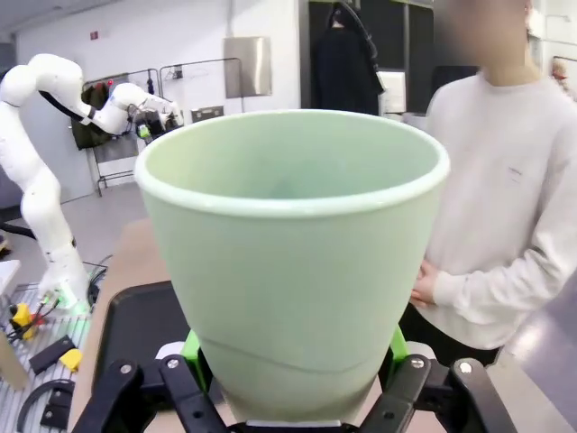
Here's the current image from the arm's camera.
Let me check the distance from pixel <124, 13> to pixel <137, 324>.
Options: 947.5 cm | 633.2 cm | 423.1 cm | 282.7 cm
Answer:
423.1 cm
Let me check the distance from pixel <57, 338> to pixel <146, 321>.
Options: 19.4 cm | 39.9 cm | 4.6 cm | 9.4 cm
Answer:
39.9 cm
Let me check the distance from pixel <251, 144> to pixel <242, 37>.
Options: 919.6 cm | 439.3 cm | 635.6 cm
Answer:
439.3 cm
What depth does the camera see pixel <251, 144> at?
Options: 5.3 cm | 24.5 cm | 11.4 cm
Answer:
11.4 cm
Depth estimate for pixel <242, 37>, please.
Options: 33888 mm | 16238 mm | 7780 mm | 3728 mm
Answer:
3728 mm
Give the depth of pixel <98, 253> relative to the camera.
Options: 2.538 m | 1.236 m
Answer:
2.538 m
